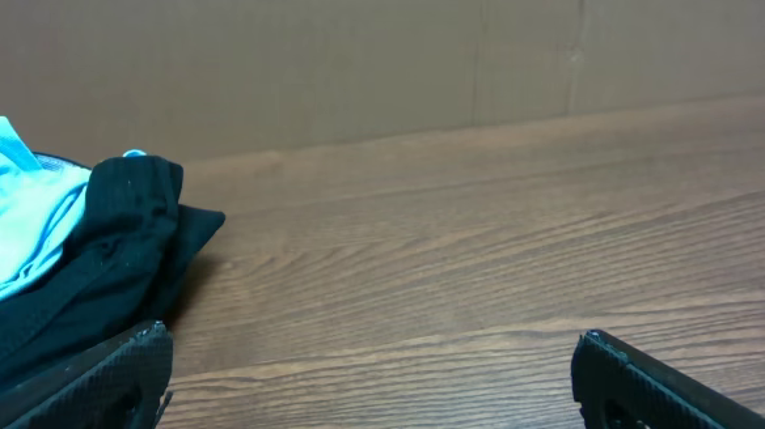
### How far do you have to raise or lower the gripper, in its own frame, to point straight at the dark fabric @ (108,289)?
8.4 cm down

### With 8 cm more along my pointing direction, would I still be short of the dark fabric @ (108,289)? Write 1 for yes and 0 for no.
1

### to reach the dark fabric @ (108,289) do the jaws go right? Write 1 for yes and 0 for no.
0

